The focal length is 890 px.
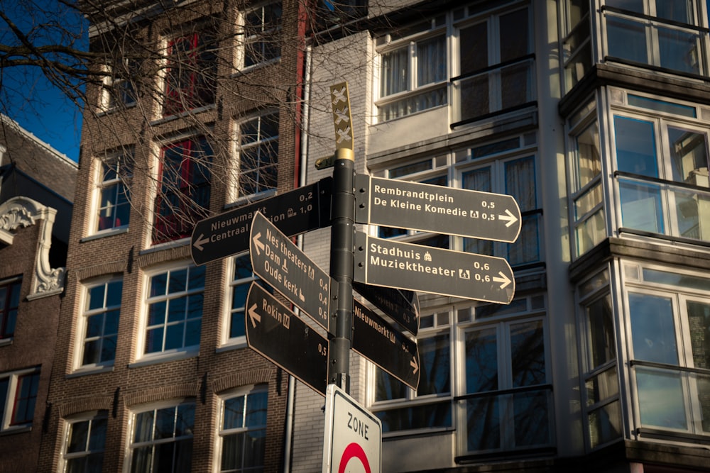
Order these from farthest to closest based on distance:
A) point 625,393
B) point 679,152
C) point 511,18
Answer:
point 511,18 > point 679,152 > point 625,393

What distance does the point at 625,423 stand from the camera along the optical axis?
40.5 ft

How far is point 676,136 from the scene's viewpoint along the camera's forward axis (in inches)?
583

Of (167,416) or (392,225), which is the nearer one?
(392,225)

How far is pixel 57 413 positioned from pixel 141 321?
2.70m

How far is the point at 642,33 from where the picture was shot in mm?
15609

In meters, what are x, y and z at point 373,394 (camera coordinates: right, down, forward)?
(0.34, 2.86, 15.97)

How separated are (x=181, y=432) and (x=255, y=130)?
22.0ft

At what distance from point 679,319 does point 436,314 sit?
4.24m

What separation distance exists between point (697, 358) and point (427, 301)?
470cm

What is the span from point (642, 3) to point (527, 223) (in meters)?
4.50

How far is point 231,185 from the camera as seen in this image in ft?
54.0

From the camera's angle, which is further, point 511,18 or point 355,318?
point 511,18

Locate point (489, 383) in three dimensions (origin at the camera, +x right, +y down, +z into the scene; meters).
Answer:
(2.25, 2.45, 14.78)

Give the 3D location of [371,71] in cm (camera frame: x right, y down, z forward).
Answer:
(35, -344, 1850)

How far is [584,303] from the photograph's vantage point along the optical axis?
1413cm

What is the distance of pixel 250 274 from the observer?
728 inches

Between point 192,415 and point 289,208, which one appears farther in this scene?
point 192,415

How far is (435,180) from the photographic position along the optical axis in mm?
17016

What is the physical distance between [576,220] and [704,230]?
1999 mm

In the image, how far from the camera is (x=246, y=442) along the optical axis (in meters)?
17.1

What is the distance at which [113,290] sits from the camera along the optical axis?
20.2 m

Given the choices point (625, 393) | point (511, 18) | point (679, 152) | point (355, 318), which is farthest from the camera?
point (511, 18)
